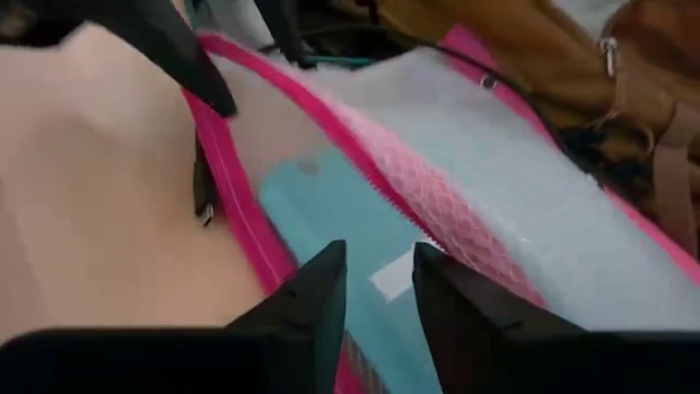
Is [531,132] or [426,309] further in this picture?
[531,132]

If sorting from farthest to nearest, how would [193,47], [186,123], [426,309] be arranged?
[186,123] → [193,47] → [426,309]

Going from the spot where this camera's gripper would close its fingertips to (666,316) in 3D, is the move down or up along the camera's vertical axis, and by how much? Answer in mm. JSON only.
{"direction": "down", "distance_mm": 39}

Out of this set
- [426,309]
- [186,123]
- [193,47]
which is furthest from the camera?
[186,123]

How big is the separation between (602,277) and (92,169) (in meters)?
0.256

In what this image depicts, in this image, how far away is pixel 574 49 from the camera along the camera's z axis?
244mm

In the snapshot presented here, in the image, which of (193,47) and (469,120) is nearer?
(193,47)

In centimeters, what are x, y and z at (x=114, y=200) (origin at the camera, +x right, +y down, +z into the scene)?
(-10.5, 0.2, 15.8)

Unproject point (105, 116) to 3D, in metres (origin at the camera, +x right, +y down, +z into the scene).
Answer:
(-0.130, -0.043, 0.188)

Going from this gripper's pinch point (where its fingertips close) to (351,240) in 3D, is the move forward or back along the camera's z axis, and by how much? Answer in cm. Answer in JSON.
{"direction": "forward", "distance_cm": 4.8}

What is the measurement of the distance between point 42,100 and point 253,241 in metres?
0.138

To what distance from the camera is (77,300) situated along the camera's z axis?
0.129m

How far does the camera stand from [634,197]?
10.00 inches

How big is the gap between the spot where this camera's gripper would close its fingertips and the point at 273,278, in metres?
0.062

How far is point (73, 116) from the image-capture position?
0.598ft

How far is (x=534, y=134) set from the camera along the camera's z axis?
241 millimetres

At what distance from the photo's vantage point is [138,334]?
0.034 meters

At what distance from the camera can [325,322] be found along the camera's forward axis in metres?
0.065

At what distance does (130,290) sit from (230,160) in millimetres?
74

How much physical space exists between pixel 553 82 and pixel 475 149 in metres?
0.097

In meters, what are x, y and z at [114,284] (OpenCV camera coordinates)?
(-0.090, 0.034, 0.136)

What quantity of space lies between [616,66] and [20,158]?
13.61 inches

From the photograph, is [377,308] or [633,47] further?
[633,47]

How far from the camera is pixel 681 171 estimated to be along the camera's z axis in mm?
221

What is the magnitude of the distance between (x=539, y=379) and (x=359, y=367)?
0.094 metres

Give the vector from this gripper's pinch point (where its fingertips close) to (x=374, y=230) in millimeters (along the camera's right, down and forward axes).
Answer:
(1, -3, 50)

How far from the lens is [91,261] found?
0.139 meters
